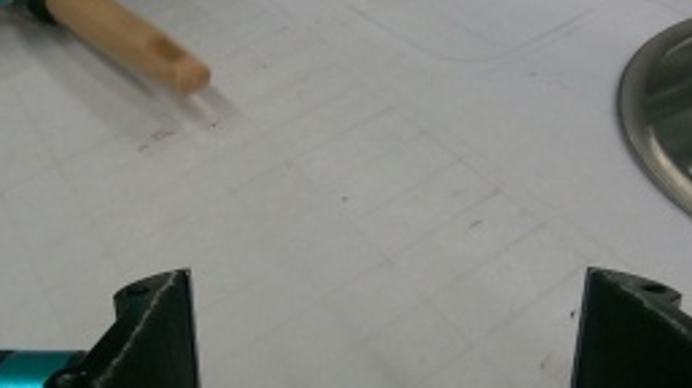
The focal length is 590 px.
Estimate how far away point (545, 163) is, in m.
0.203
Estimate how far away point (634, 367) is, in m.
0.087
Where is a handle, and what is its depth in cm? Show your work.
Pixel: (114, 30)
Opposite edges: (110, 54), (134, 15)
Apparent size = sqrt((134 - 110)**2 + (54 - 15)**2) = 46 px
Physical size ~ 1.9 cm
Distance = focal length * physical size / apparent size = 590 * 1.9 / 46 = 24.4 cm
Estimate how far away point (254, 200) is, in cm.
20.6
